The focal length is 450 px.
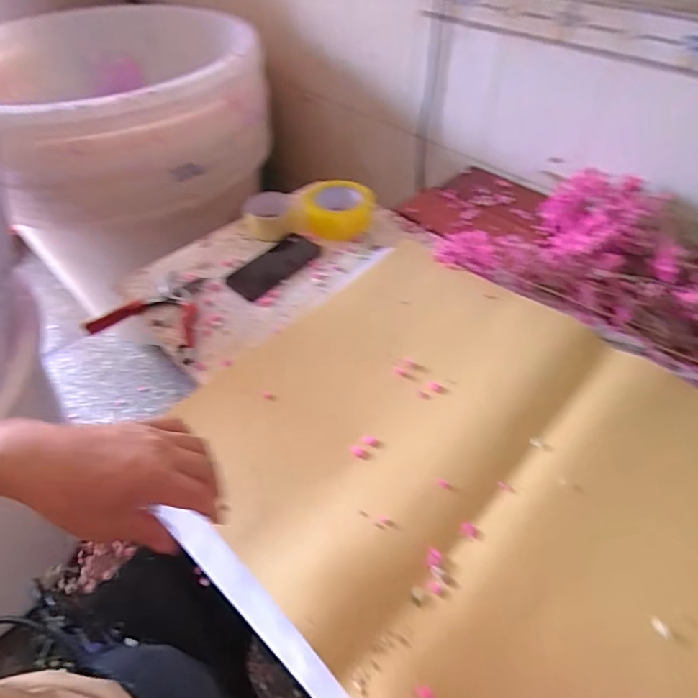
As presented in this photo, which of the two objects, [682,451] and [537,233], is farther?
[537,233]

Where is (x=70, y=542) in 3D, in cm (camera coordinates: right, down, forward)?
(-37.8, 26.0, 62.6)

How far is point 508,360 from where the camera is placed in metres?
0.584

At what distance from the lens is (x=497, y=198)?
876 millimetres

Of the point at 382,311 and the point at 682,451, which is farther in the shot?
the point at 382,311

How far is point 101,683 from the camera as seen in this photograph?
0.366 metres

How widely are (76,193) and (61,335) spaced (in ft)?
2.686

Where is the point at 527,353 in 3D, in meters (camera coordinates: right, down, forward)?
(0.228, 0.004, 0.590)

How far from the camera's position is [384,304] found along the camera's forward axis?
2.138ft

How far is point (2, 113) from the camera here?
2.482 feet

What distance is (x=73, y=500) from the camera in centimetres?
30.4

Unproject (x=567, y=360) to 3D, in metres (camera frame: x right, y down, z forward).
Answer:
(0.274, 0.012, 0.580)

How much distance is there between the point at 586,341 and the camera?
0.600m

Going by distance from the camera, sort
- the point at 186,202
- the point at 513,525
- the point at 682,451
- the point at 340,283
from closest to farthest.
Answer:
the point at 513,525 < the point at 682,451 < the point at 340,283 < the point at 186,202

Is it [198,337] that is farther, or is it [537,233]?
[537,233]

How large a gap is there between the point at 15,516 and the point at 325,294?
20.26 inches

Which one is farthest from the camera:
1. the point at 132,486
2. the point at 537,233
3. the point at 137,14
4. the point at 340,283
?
the point at 137,14

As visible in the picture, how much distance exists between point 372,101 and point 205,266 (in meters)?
0.699

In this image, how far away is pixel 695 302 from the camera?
62.2cm

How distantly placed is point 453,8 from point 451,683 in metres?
1.065

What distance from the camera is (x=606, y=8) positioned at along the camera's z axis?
69.5 centimetres

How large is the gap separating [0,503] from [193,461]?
41.6 centimetres

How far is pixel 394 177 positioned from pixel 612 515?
38.86 inches
